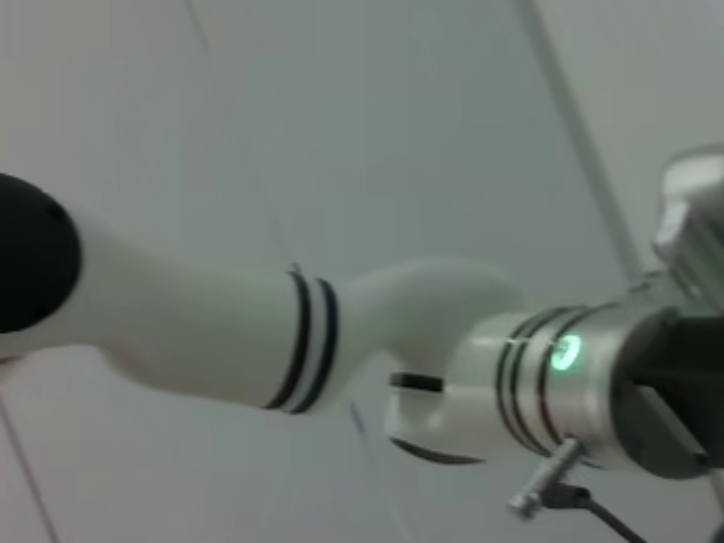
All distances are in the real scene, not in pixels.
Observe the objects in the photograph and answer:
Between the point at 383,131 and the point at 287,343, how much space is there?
3.162ft

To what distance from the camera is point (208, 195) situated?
150.7cm

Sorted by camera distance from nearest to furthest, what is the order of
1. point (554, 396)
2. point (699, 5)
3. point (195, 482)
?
point (554, 396), point (699, 5), point (195, 482)

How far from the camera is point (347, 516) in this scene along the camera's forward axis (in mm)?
1458

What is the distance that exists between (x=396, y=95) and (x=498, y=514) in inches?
19.50

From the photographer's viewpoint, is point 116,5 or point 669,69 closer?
point 669,69

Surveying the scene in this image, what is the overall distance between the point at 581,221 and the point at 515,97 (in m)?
0.16

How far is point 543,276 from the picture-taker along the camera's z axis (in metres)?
1.48

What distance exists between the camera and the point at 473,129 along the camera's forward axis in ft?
4.91

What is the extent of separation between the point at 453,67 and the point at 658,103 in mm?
332

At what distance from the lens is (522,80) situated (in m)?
1.50

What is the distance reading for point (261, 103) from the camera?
1513mm

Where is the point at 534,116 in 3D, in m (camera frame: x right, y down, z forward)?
(0.200, -0.180, 1.491)

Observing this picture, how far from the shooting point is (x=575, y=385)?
0.47 metres

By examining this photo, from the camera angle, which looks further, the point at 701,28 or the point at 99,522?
the point at 99,522

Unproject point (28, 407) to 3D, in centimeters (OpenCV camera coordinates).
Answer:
(-37.0, 15.2, 149.0)

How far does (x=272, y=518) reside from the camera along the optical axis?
4.798ft

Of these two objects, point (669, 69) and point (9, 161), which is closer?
point (669, 69)

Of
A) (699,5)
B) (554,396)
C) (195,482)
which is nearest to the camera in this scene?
(554,396)

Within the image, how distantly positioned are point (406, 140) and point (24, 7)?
0.46 meters

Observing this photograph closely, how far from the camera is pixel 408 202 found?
4.902 feet

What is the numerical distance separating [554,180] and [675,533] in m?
0.43

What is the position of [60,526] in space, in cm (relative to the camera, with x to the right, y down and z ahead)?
(-33.3, 28.5, 147.7)
